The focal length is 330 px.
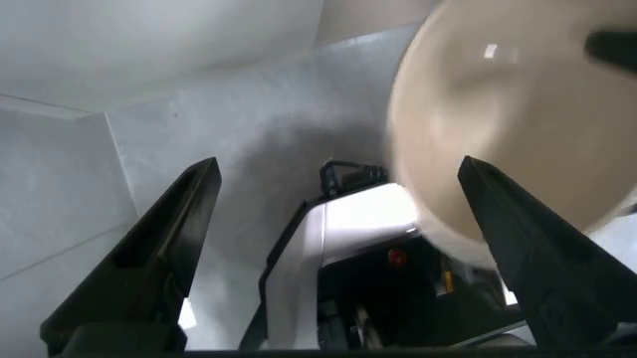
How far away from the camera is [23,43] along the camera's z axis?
25.3cm

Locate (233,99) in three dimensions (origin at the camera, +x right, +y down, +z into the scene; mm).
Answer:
(-176, -171, 673)

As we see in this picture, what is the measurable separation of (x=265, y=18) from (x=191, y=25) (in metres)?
0.081

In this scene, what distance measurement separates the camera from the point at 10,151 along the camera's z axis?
405mm

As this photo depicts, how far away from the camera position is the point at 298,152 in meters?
0.707

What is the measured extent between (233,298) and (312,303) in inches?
12.45

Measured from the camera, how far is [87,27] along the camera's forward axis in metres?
0.256

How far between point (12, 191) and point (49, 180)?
0.215 feet

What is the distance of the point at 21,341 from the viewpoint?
0.364 meters

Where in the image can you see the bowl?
(507, 129)

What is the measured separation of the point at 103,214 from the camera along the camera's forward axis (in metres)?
0.574

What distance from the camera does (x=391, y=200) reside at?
49.9cm

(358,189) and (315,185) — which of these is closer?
(358,189)

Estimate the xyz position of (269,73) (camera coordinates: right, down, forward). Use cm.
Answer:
(-10.1, -22.7, 67.2)

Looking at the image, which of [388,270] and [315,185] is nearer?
[388,270]

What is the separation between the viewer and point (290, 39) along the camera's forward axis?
44.2 cm

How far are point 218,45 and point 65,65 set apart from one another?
0.153m

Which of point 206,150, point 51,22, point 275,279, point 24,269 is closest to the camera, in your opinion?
point 51,22
